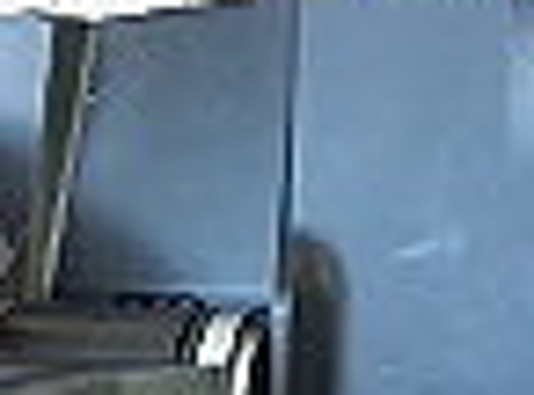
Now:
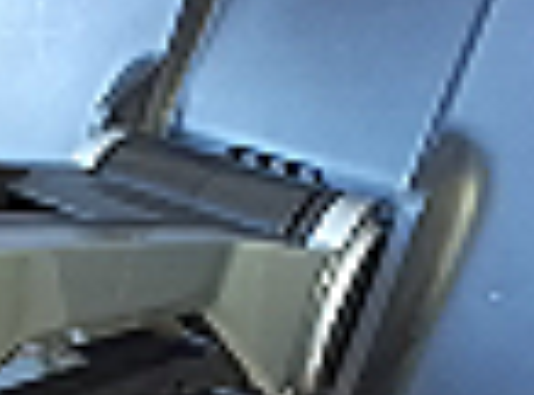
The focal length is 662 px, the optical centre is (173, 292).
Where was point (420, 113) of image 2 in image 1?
[266, 228]
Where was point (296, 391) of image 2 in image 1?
out of view
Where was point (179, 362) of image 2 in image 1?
out of view
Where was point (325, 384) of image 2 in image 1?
out of view
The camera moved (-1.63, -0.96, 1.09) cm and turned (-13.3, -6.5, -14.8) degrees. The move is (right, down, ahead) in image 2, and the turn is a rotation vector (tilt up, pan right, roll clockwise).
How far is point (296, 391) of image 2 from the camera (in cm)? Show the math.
Same point in image 1: out of view, so can't triangulate
Estimated depth ≈ 35.5 cm
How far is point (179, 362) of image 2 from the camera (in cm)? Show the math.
Same point in image 1: out of view, so can't triangulate
Estimated depth ≈ 28.4 cm
